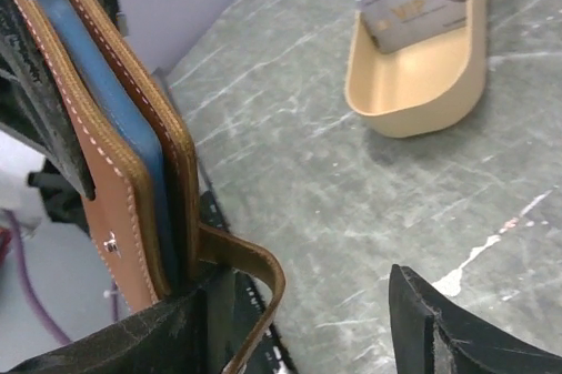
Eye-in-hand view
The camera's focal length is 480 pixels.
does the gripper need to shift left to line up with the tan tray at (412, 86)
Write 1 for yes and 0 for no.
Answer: 0
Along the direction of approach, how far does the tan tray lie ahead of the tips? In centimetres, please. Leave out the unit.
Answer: 26.0
